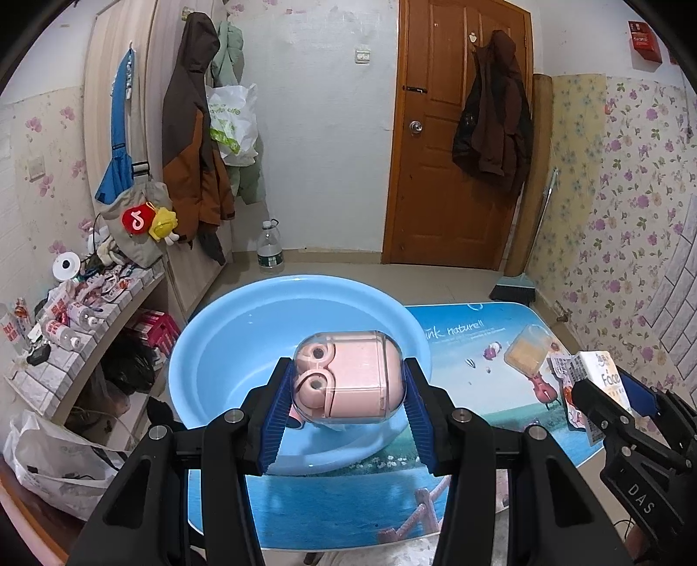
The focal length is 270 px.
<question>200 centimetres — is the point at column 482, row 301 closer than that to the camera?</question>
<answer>yes</answer>
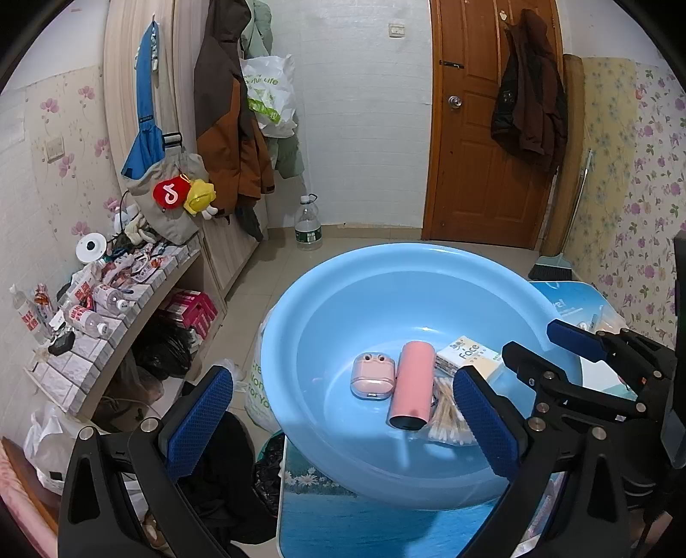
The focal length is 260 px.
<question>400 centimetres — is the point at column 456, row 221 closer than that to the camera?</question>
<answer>yes</answer>
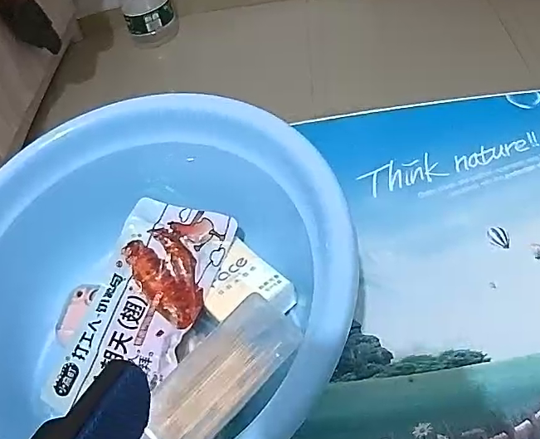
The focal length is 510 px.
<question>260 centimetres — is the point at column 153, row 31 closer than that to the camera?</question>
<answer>yes</answer>
